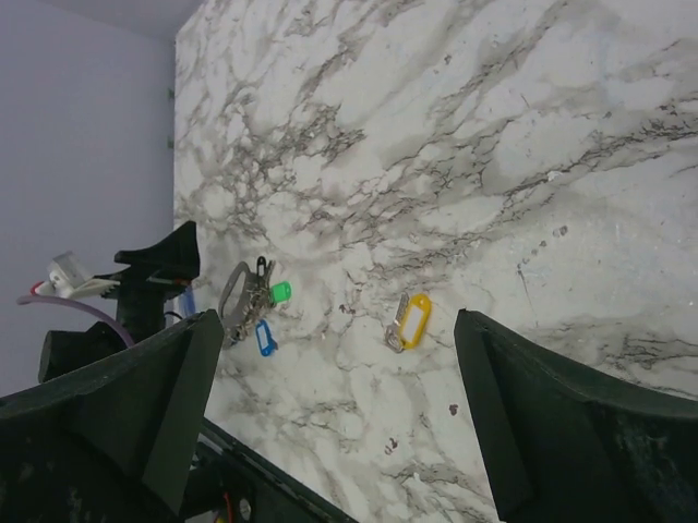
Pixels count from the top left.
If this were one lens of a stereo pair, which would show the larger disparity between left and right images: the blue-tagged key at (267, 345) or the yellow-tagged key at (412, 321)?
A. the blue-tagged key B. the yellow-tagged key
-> B.
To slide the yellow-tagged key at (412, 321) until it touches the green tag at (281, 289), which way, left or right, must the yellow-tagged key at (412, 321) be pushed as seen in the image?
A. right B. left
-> B.
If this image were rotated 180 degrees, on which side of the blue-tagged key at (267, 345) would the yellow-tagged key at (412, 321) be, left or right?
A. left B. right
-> A.
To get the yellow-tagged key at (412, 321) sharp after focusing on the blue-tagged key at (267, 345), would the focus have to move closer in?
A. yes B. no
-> A.
